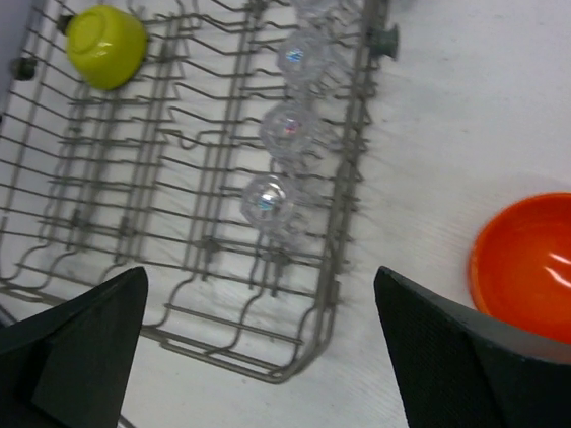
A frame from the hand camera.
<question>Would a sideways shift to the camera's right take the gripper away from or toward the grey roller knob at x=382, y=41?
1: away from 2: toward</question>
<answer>2</answer>
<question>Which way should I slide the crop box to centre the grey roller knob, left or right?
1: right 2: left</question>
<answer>1</answer>
